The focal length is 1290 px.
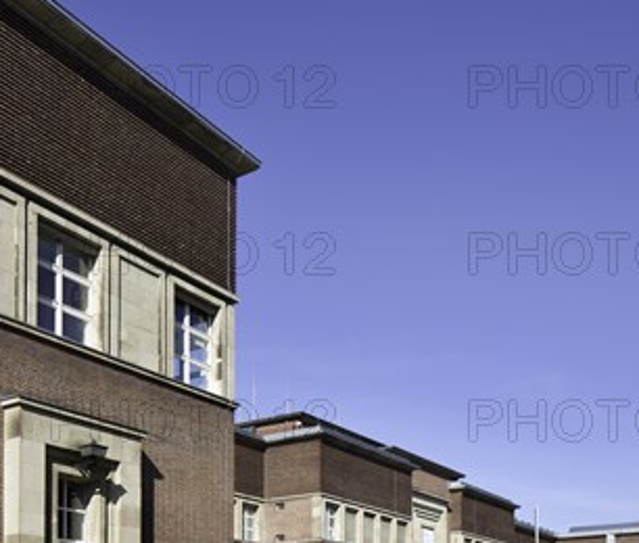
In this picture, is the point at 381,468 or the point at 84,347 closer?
the point at 84,347

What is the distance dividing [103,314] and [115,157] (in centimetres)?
378

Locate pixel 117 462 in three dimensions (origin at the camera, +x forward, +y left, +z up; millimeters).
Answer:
(27300, 4290, -4068)

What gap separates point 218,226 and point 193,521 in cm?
791

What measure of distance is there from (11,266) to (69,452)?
394cm

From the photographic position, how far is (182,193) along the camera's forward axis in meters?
32.5

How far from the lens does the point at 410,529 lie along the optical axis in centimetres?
6728

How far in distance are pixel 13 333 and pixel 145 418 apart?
5.16 m

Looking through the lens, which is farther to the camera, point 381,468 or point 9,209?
point 381,468

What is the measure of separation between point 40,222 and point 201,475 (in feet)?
27.3

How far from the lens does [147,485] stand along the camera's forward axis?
2933 centimetres

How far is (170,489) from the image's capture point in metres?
30.2

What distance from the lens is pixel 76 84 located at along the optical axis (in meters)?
28.4

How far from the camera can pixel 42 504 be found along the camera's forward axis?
2481 centimetres

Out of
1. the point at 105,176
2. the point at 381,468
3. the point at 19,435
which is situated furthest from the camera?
the point at 381,468

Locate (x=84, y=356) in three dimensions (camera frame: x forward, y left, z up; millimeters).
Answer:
(27334, 5017, -1807)

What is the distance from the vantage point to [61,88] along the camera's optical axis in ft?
91.5

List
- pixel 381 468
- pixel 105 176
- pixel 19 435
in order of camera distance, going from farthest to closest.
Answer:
pixel 381 468 → pixel 105 176 → pixel 19 435

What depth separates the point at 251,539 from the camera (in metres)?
56.5

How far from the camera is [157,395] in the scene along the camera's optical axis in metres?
30.0

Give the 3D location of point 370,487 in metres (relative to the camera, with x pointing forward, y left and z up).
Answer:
(61.28, -2.40, -10.22)

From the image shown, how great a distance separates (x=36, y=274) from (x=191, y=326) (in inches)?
281
